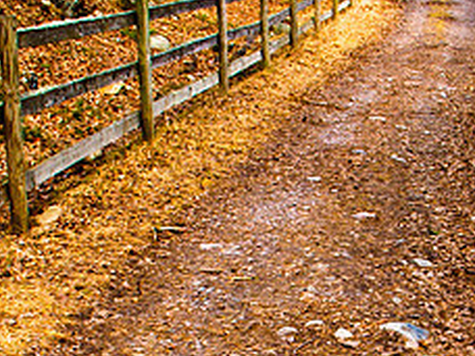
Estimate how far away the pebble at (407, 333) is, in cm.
482.8
